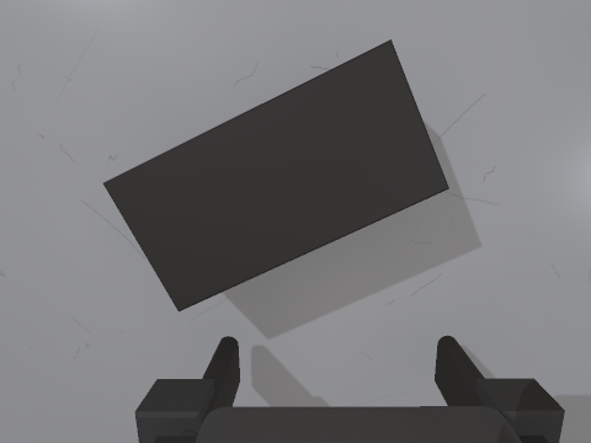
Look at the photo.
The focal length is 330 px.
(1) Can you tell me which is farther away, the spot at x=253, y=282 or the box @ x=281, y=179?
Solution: The spot at x=253, y=282.
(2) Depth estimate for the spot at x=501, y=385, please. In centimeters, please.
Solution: 9.6cm.
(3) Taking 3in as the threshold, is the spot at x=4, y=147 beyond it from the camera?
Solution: Yep.
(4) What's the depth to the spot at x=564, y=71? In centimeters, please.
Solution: 12.0cm.
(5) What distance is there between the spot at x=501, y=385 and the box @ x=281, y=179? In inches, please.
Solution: 3.6in.
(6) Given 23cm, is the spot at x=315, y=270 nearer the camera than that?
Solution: Yep.
